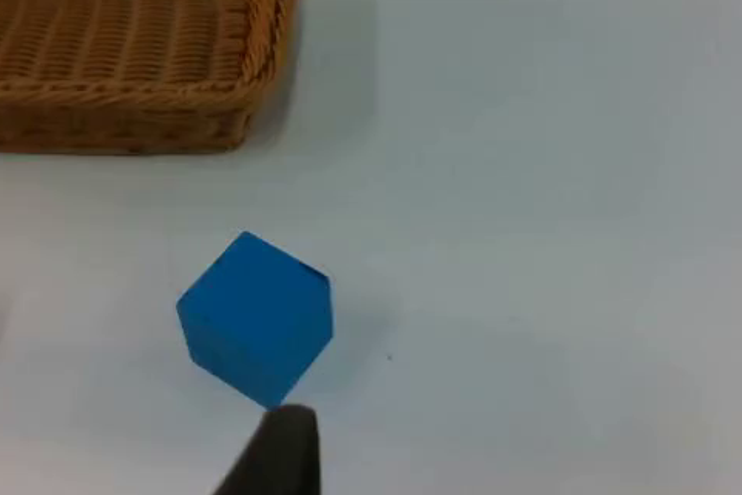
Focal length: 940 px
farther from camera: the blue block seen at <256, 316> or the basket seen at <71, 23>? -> the basket
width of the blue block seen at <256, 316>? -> 6.5 centimetres
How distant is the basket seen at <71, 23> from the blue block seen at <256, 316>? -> 27.3 centimetres
